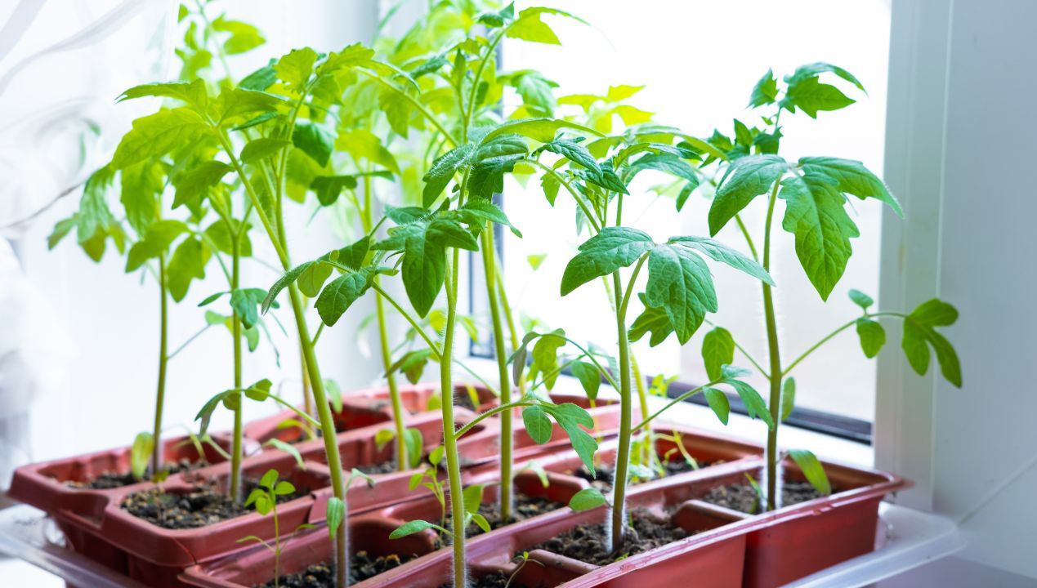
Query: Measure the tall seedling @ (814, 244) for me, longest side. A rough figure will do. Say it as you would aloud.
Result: Seventeen centimetres
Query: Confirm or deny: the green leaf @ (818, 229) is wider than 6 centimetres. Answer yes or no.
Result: No
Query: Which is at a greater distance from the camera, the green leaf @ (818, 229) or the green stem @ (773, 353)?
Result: The green stem
